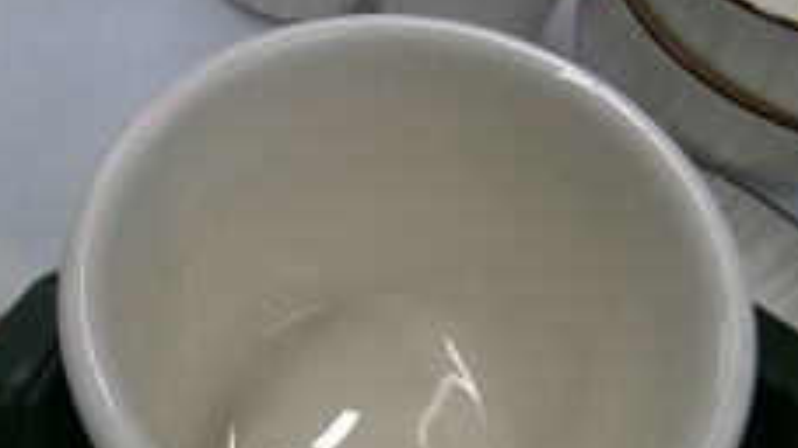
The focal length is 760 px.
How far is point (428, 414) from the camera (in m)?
0.112
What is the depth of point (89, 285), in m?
0.072
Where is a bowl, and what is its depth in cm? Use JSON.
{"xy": [404, 309], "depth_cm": 11.9}
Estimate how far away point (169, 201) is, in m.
0.086
